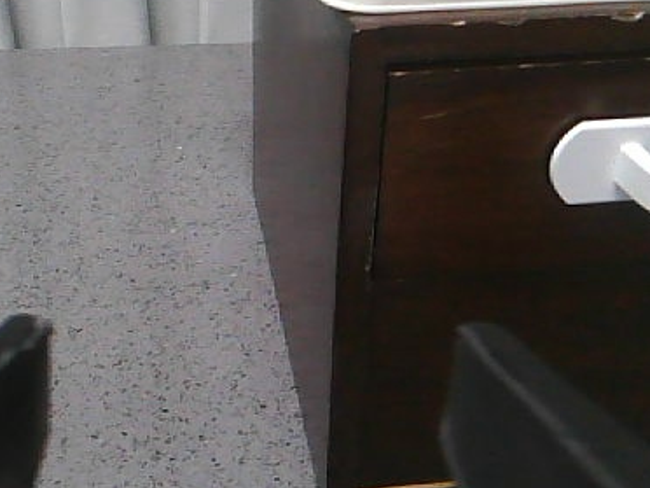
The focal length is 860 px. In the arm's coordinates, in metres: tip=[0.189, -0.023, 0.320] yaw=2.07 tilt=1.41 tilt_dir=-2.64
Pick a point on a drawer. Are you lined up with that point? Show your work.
Drawer: pixel (563, 212)
Going straight down, the gripper lands: below the image
Offset right in the image ≈ 0.106 m
Offset up in the image ≈ 0.152 m
Image right, in the arm's axes = (cos(yaw), sin(yaw)) = (cos(2.07), sin(2.07)) = (-0.479, 0.878)
Image up, in the arm's axes = (-sin(yaw), cos(yaw)) = (-0.878, -0.479)
Move = offset right * image right + offset up * image up = 0.106 * (-0.479, 0.878) + 0.152 * (-0.878, -0.479) = (-0.184, 0.020) m
New position = tip + move = (0.189, -0.023) + (-0.184, 0.020) = (0.005, -0.003) m
Length of the move = sqrt((-0.184)^2 + 0.020^2) = 0.185 m
Lined up (within 0.02 m)? 0.185 >= 0.02, so no
